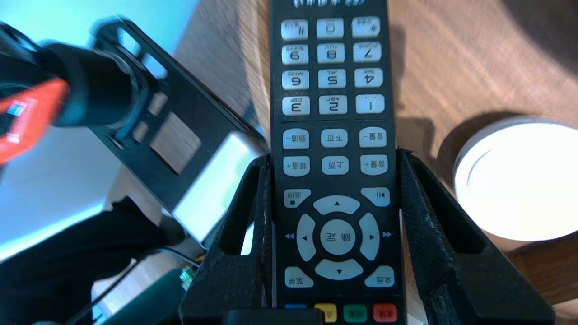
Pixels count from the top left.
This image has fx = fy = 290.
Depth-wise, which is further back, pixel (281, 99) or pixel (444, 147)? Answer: pixel (444, 147)
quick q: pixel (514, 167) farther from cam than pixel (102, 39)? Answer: no
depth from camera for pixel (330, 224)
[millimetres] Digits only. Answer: 85
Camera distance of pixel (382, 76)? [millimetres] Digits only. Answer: 93
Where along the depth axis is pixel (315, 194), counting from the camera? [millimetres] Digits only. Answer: 87
